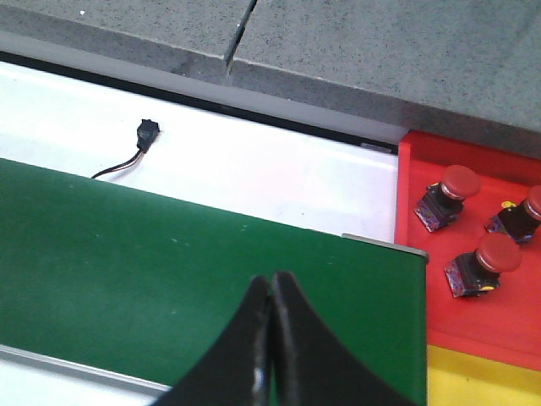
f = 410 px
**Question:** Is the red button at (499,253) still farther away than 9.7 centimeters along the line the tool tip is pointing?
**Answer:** Yes

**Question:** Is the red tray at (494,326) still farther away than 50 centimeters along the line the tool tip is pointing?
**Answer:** No

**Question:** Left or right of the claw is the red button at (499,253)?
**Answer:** right

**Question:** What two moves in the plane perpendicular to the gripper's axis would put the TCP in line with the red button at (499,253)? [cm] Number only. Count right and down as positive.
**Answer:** [20.1, 10.6]

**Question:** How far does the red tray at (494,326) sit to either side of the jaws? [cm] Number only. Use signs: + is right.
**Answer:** 21.8

